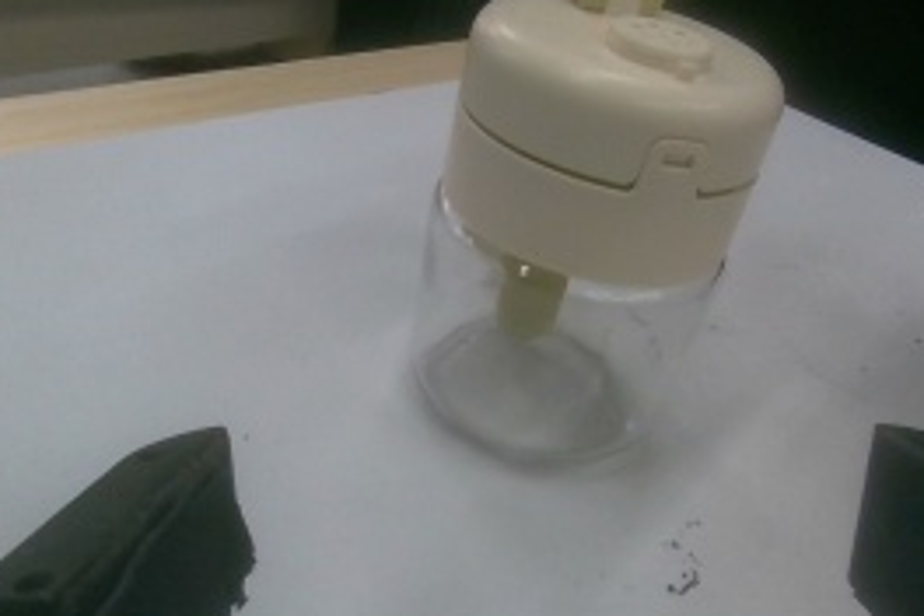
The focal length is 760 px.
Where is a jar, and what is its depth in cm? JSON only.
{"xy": [617, 103], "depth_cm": 15.9}
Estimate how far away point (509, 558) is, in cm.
20.8
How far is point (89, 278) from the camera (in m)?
0.260
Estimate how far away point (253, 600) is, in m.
0.184
